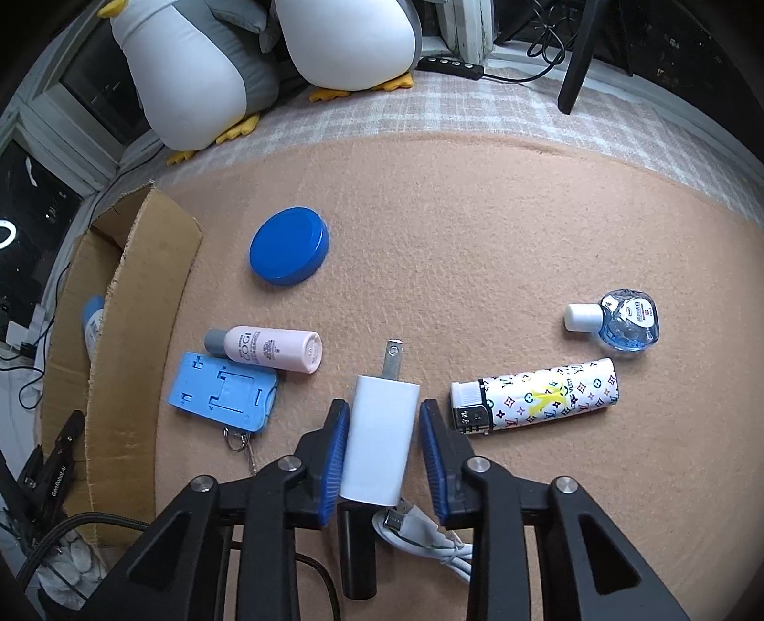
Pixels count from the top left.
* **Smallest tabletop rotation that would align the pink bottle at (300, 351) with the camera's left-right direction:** 7 deg
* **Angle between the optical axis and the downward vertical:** 23 deg
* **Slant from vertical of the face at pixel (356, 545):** 71 deg
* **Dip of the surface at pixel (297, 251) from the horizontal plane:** 5 deg
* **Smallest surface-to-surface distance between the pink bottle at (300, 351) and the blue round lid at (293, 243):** 2.8 cm
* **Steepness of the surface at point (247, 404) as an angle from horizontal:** 14 deg
